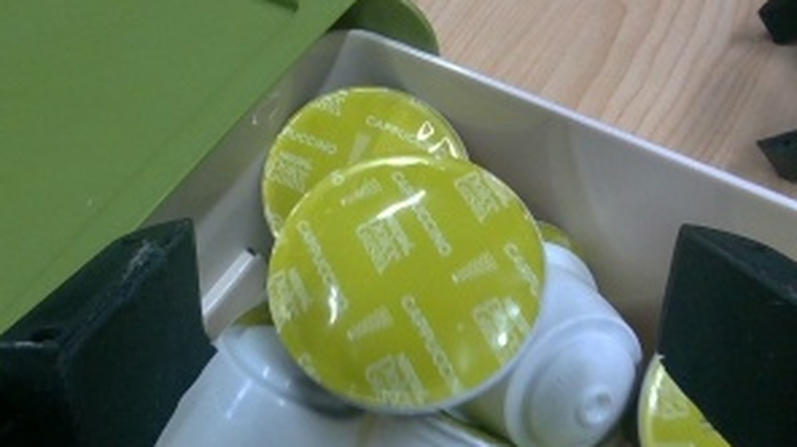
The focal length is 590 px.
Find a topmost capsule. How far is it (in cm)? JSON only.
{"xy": [407, 281], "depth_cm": 11.0}
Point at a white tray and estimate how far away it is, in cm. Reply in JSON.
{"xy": [749, 219], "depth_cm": 12.0}
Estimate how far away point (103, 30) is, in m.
0.147
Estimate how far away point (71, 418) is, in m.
0.063
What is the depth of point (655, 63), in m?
0.283
